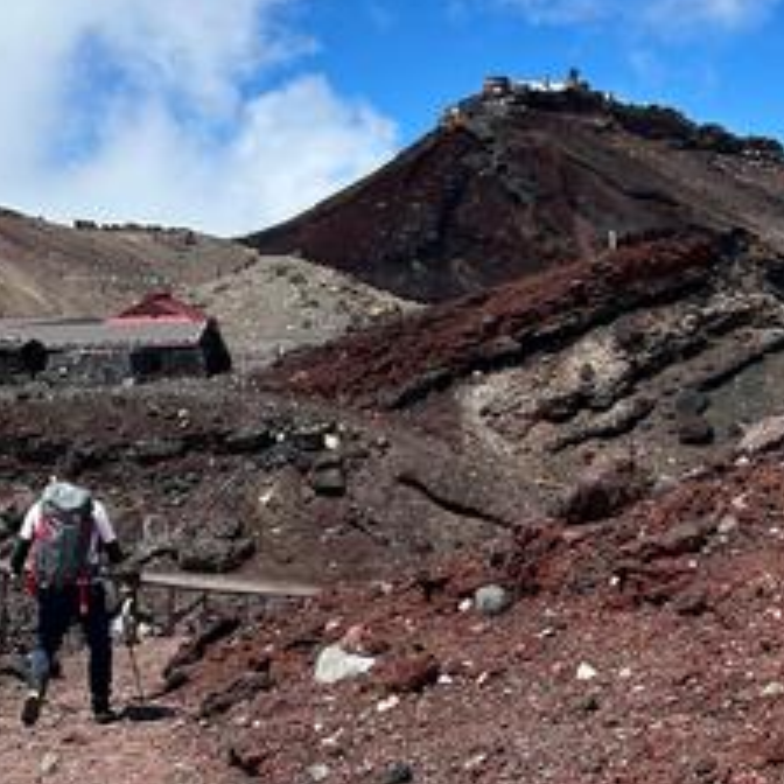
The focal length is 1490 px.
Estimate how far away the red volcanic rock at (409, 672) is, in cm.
773.0
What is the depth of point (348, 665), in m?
8.379
